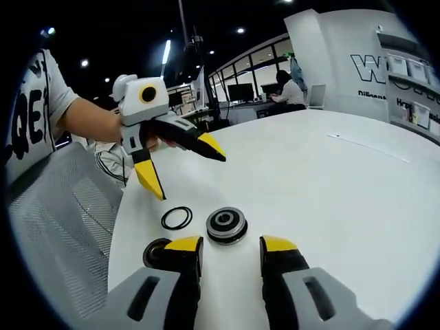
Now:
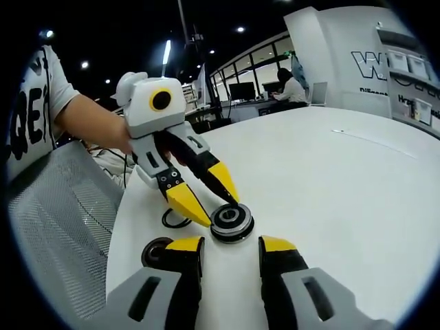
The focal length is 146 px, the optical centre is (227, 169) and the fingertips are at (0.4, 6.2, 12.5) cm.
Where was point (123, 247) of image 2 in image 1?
[124, 248]
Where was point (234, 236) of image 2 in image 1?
[228, 238]
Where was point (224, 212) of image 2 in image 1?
[219, 215]
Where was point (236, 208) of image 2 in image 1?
[231, 212]
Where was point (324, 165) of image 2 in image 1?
[319, 170]
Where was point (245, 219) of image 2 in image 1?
[239, 222]
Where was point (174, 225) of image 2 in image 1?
[173, 227]
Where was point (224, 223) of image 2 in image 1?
[219, 226]
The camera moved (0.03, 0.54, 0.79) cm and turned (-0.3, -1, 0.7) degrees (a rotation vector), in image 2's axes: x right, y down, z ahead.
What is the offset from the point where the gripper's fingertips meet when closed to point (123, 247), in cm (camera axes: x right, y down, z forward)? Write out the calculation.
In image 1: (124, 248)
Lens distortion: too large to triangulate
Depth by eye ~ 13.5 cm
Right of the camera ~ -13.8 cm
Down from the camera ~ 10.4 cm
From the fingertips = (right, down, depth) - fingertips = (-13.8, 10.4, 13.5) - (0.4, 6.2, 12.5) = (-14.2, 4.2, 1.0) cm
Is that point where the fingertips would close? no
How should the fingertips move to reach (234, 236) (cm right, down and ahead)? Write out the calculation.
In image 1: (228, 238)
Lens distortion: small
Without the rotation = (228, 238) rotated by (0.3, 1, -0.7) degrees = (231, 237)
Parallax in x = 231 - 234 = -3 px, too small to triangulate
Depth by eye ~ 12.4 cm
Right of the camera ~ 0.6 cm
Down from the camera ~ 6.2 cm
From the fingertips = (right, down, depth) - fingertips = (0.6, 6.2, 12.4) - (0.4, 6.2, 12.5) = (0.2, 0.0, -0.1) cm
Is that point where the fingertips would close? yes
